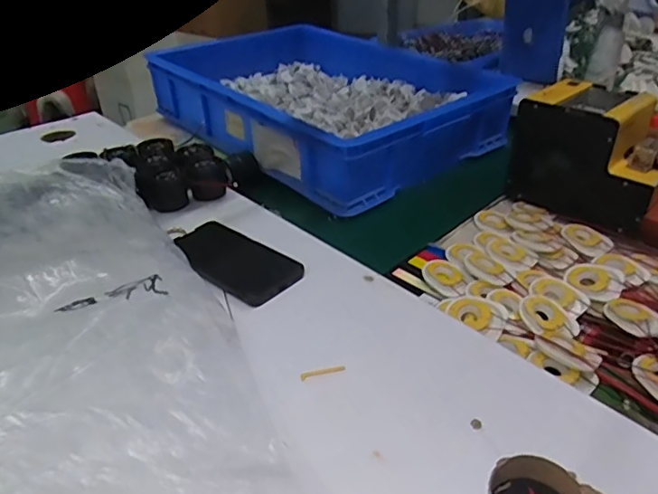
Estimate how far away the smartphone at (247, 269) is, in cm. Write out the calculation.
Opposite edges: (180, 236), (286, 289)
Physical size across the line of sight ≈ 13.3 cm
Size in the image = √((286 - 180)² + (289 - 236)²) = 119 px
Focal length ≈ 550 px
Depth = focal length · physical size / size in the image = 550 · 13.3 / 119 = 61.5 cm
